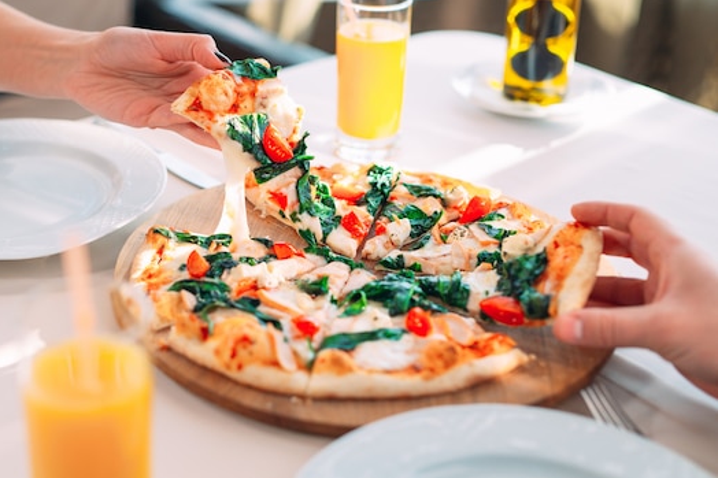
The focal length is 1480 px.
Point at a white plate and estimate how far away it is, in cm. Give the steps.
Location: (495, 100)
Opposite edges: (454, 88), (607, 96)
Apparent span = √((607 - 454)² + (96 - 88)²) = 153 px
Physical span ≈ 14.7 cm
Distance = focal length · physical span / apparent span = 1480 · 14.7 / 153 = 142.2 cm
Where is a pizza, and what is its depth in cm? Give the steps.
Location: (347, 266)
Opposite edges: (150, 229), (581, 303)
Apparent span = √((581 - 150)² + (303 - 229)²) = 437 px
Physical span ≈ 30.6 cm
Distance = focal length · physical span / apparent span = 1480 · 30.6 / 437 = 103.6 cm
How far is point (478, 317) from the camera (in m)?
1.02
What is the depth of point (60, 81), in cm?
126.5
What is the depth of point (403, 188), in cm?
117.4
